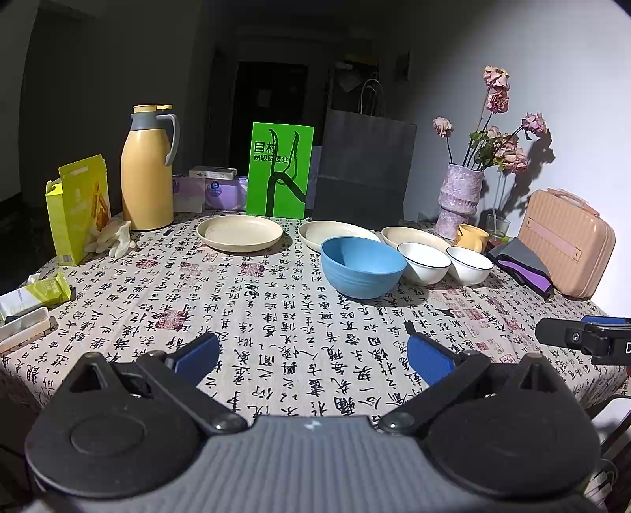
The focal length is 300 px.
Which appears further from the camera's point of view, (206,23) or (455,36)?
(206,23)

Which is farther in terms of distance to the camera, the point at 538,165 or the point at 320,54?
the point at 320,54

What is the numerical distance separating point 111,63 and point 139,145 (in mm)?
2947

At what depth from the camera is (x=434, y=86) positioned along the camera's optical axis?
174.7cm

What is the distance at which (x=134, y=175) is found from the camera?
2.003ft

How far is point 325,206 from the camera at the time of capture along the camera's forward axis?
0.885 m

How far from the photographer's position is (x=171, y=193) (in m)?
0.714

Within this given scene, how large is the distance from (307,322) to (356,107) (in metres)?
3.430

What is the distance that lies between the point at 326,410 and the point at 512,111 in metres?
1.405

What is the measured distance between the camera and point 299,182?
853mm

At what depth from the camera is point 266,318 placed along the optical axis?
0.435 metres

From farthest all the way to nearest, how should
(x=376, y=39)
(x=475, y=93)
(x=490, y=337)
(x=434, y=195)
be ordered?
(x=376, y=39)
(x=434, y=195)
(x=475, y=93)
(x=490, y=337)

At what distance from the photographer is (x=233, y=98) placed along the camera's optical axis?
165.08 inches

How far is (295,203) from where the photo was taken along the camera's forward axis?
879mm

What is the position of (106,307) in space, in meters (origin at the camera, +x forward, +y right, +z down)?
(0.384, -0.335, 0.072)

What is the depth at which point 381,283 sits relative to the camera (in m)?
0.464

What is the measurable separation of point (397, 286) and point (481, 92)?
4.525 feet

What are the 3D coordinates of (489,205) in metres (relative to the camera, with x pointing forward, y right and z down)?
(1.218, 0.839, -0.273)

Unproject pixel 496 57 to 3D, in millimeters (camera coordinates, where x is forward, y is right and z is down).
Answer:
(1016, 936, -1056)

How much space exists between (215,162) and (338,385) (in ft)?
13.828

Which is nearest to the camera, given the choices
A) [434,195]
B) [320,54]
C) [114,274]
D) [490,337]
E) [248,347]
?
[248,347]

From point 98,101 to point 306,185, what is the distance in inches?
122.77

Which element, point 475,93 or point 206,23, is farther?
point 206,23
